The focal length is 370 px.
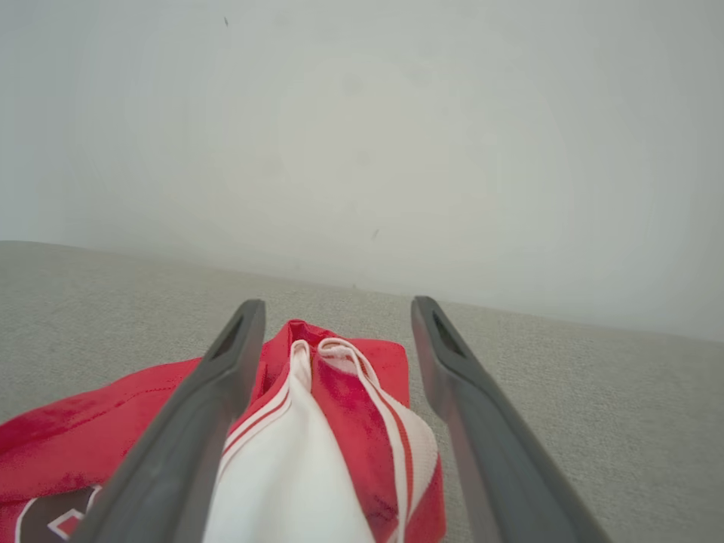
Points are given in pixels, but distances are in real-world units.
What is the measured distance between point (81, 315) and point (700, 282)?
25.86 inches

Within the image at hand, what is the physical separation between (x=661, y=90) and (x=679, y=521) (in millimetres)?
379

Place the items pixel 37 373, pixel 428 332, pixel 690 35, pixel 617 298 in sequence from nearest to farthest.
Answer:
pixel 428 332, pixel 37 373, pixel 690 35, pixel 617 298

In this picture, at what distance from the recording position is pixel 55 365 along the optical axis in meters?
0.266

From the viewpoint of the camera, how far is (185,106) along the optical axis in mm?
501

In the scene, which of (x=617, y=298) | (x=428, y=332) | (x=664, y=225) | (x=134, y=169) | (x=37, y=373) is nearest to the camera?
(x=428, y=332)

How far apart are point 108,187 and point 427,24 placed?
532 mm

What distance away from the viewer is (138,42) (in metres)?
0.481

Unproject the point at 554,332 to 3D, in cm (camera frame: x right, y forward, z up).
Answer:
(16.3, 31.3, -5.2)

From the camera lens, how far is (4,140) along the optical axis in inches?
24.14

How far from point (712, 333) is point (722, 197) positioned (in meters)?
0.171

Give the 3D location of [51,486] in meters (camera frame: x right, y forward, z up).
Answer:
(-0.165, 0.178, -0.114)

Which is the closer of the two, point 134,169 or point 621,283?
point 621,283

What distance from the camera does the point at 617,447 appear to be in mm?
208

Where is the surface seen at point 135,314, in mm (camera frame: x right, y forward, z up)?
(-208, 330, -39)

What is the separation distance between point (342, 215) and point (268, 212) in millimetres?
112

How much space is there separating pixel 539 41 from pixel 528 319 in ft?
0.891

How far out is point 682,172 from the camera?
0.386 m

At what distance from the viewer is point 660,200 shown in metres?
0.402

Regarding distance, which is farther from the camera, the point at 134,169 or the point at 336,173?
the point at 134,169

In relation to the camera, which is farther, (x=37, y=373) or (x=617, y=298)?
(x=617, y=298)

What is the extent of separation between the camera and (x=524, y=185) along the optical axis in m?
0.434

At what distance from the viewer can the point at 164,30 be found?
0.466m
